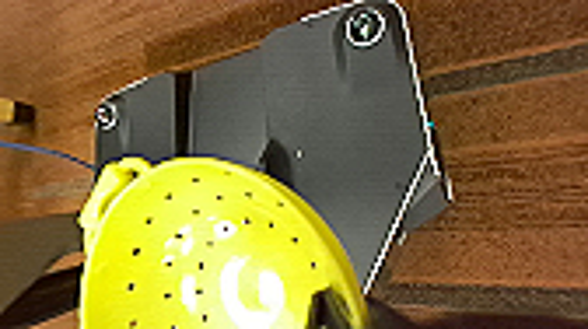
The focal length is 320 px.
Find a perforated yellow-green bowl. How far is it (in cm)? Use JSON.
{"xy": [215, 253], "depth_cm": 14.8}
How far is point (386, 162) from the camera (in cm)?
42.1
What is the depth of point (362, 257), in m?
0.413
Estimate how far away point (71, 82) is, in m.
1.016
